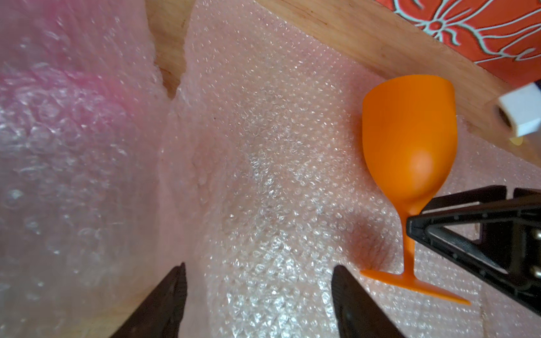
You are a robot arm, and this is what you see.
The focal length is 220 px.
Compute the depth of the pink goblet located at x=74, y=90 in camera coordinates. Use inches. In this image, the depth of the pink goblet located at x=74, y=90 is roughly 3.6 in.
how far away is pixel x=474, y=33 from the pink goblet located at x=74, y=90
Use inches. Straight-line distance, the pink goblet located at x=74, y=90 to pixel x=474, y=33: 24.6 in.
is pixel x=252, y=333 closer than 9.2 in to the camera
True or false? true
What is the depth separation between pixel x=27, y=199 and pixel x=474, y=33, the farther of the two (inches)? The difference in camera distance, pixel x=474, y=33 minus pixel x=27, y=199, is 13.6 in.
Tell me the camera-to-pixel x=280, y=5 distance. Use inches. The estimated depth of pixel x=280, y=5 from the camera is 9.9 in.
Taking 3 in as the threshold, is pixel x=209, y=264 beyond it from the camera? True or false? true
